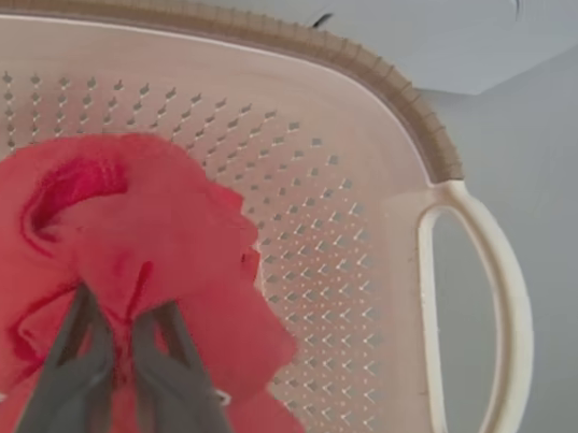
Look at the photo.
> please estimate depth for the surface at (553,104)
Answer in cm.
About 50.9 cm from the camera.
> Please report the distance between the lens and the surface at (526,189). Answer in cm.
The surface at (526,189) sits about 47.7 cm away.
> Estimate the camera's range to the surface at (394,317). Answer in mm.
The camera is 261 mm from the surface at (394,317).
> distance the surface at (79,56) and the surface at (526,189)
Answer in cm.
37.6 cm or so.
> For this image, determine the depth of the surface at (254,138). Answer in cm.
Looks like 27.9 cm.
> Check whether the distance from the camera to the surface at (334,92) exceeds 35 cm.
No.
